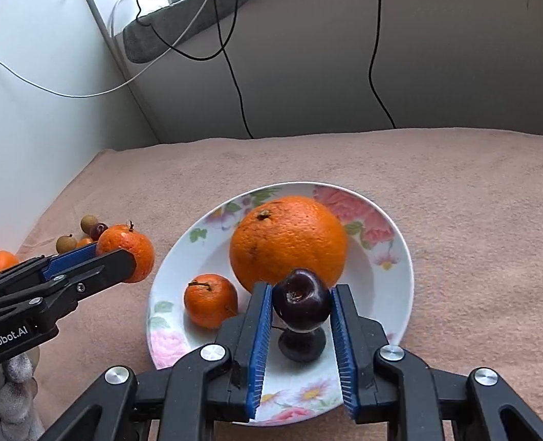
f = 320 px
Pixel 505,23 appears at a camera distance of 25.5 cm.
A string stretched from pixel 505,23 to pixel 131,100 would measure 68.5 cm.
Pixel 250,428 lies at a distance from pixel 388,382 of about 12.5 cm.
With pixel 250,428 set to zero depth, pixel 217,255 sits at 8.9 cm.
